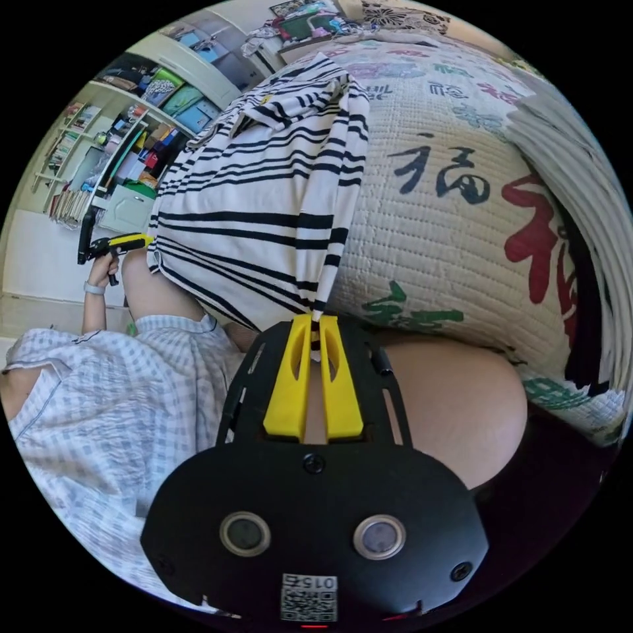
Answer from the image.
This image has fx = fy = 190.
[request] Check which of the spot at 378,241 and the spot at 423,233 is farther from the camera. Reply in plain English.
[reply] The spot at 378,241 is further away.
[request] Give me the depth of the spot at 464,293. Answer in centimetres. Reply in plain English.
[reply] I'd say 12.9 centimeters.
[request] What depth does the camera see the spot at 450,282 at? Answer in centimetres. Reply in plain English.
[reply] Depth: 13.2 centimeters.
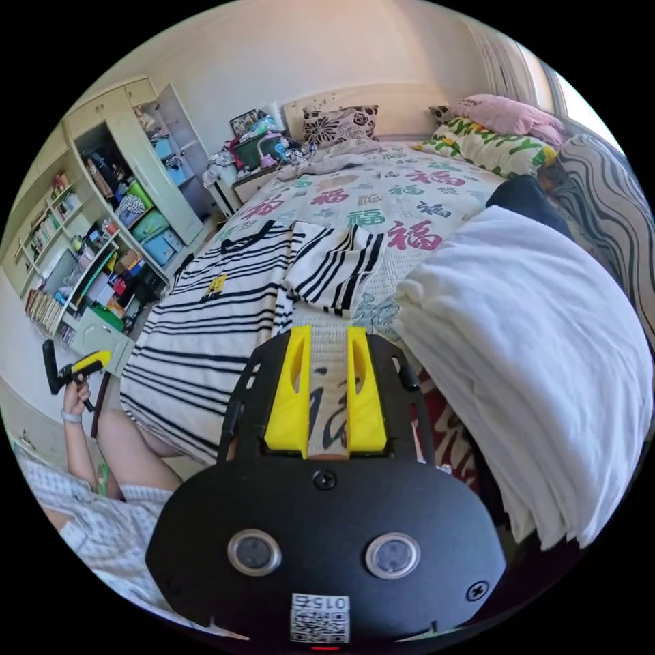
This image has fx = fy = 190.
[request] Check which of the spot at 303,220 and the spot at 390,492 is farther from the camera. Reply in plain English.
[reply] The spot at 303,220 is further away.
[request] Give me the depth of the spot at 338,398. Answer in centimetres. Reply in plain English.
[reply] I'd say 23.3 centimeters.
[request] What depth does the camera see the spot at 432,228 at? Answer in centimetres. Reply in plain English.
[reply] Depth: 34.8 centimeters.
